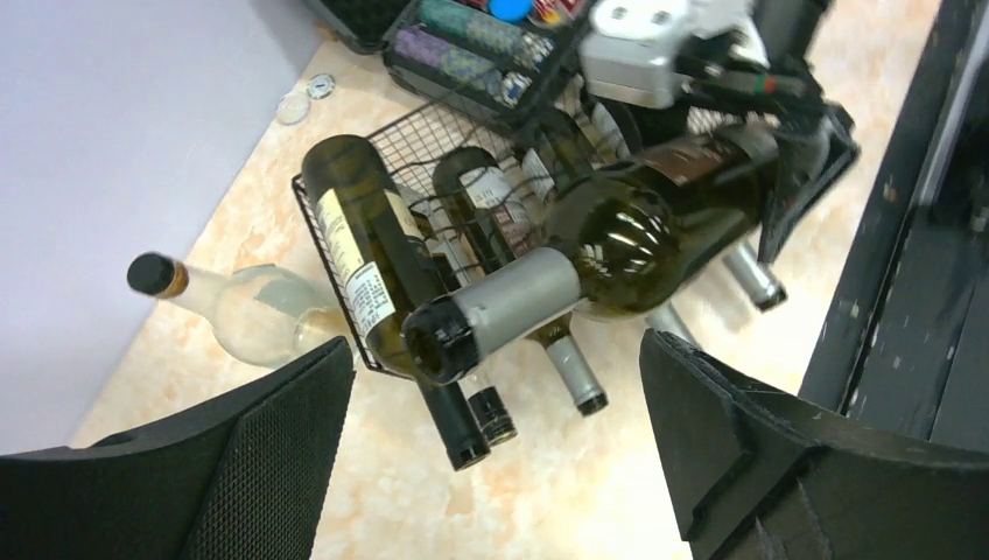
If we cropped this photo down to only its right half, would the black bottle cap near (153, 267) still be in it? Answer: no
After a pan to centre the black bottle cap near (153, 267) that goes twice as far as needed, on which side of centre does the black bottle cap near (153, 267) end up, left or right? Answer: right
